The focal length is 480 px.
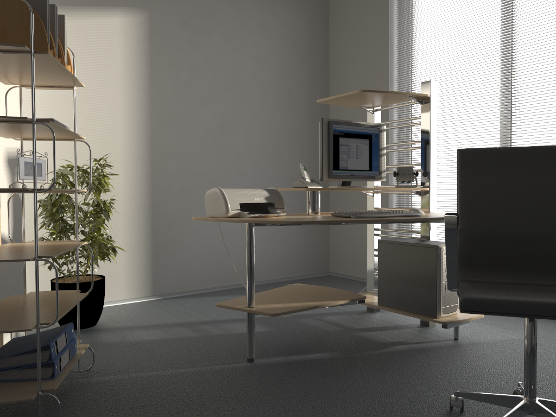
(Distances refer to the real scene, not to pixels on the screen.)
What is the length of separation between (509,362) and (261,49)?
11.0ft

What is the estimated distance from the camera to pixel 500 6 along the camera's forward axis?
11.8 feet

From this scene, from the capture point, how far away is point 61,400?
6.57 feet

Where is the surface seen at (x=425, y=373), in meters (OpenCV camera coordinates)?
(0.70, 0.78, 2.29)

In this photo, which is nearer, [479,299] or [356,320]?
[479,299]

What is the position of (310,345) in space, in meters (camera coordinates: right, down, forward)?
(0.18, 0.77, 2.72)

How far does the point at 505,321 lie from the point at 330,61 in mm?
3065

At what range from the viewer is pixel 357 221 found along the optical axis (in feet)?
7.50

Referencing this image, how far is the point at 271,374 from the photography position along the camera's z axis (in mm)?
2278

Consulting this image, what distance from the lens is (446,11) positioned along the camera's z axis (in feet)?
13.1

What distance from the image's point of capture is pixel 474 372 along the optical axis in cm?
230

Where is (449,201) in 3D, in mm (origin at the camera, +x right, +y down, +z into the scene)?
(1417, -56, 3982)

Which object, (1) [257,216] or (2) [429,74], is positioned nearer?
(1) [257,216]

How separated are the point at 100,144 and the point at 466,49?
2.97m

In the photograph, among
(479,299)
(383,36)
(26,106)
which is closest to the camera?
(479,299)

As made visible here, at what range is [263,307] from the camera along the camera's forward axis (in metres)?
2.45

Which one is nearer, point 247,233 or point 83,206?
point 247,233

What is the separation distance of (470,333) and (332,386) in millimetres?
1219

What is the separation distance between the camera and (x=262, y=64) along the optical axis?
453cm

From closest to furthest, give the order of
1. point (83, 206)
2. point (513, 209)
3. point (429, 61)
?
1. point (513, 209)
2. point (83, 206)
3. point (429, 61)

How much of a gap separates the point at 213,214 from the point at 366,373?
1.10 meters

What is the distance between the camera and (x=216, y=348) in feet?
8.78

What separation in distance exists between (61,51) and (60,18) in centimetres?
19
